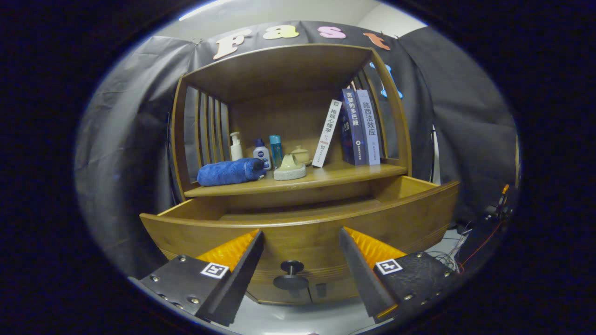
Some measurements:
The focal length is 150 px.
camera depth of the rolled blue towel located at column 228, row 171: 0.34 m
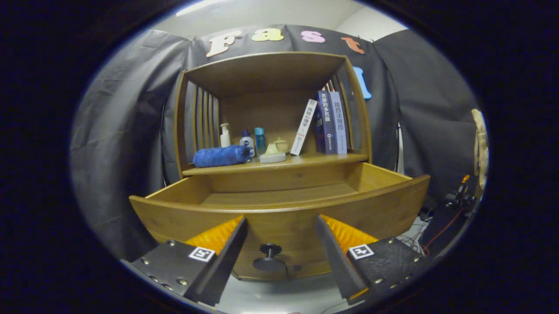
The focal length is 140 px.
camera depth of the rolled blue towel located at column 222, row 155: 0.39 m
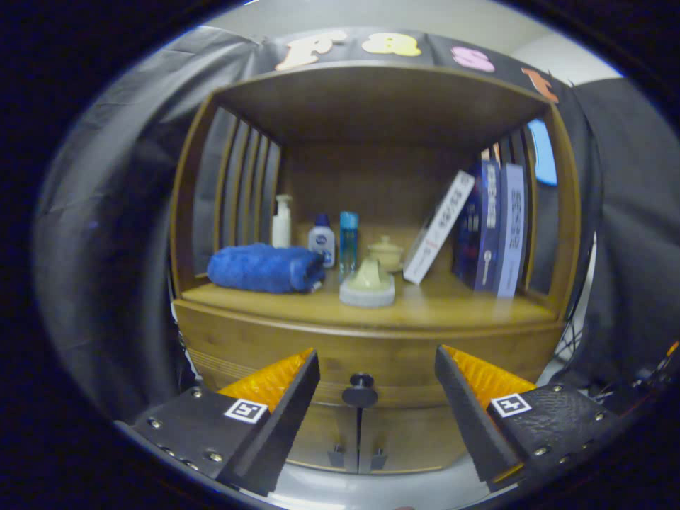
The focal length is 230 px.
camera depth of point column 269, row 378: 0.10 m
